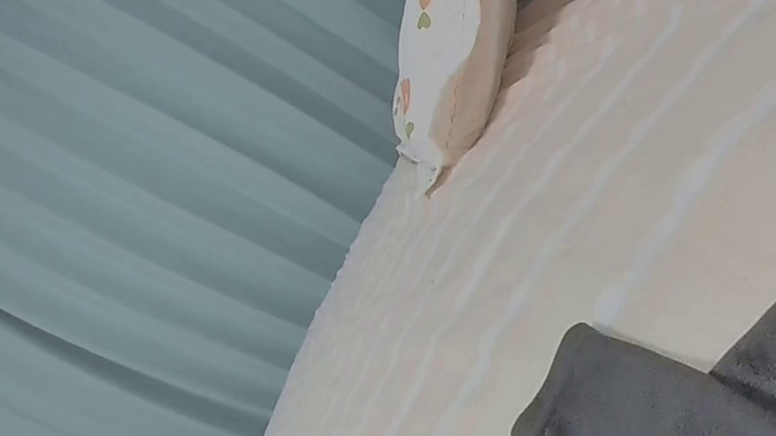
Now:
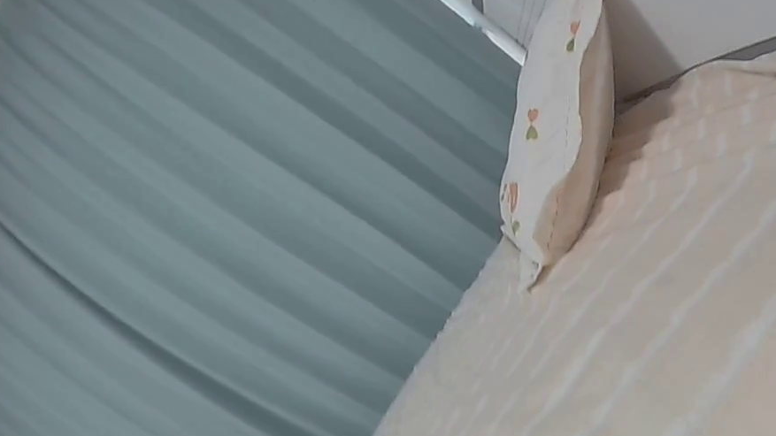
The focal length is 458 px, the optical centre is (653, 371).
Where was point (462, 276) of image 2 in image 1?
[360, 208]
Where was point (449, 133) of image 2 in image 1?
[336, 55]
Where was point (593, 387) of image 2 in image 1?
[507, 273]
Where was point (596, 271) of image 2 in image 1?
[503, 157]
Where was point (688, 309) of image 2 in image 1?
[615, 165]
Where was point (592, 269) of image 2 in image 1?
[498, 157]
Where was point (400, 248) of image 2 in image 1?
[291, 186]
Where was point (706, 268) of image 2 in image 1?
[633, 122]
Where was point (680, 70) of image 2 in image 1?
out of view
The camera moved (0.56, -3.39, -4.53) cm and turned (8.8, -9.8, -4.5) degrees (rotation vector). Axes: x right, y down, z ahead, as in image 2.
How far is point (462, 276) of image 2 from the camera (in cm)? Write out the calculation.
Same point in image 1: (360, 208)
Lens distortion: too large to triangulate
Estimated depth: about 146.8 cm
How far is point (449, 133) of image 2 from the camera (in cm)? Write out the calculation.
Same point in image 1: (336, 55)
Lens distortion: too large to triangulate
Estimated depth: about 129.9 cm
